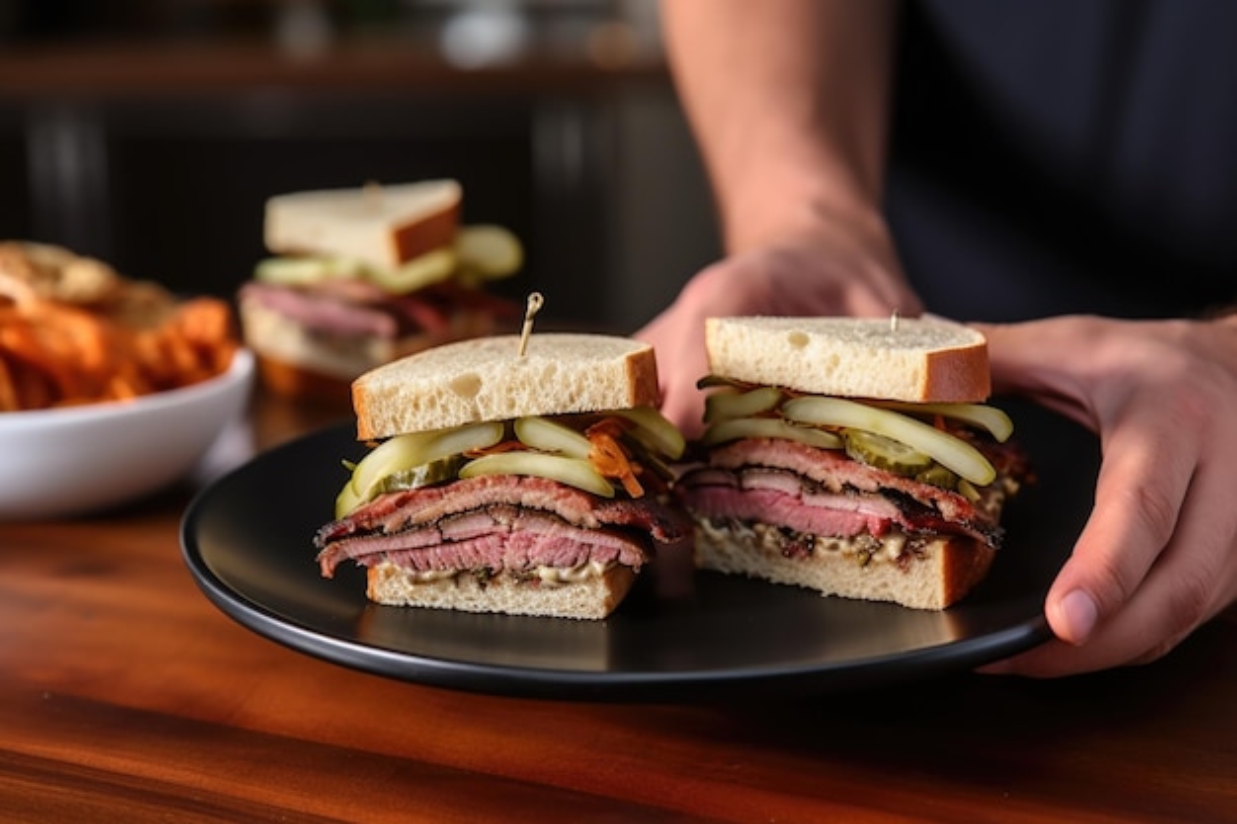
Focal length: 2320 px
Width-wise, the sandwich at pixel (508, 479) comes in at 0.115 m.
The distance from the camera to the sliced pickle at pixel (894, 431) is 0.716 m.
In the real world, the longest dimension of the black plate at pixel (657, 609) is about 0.241 m.
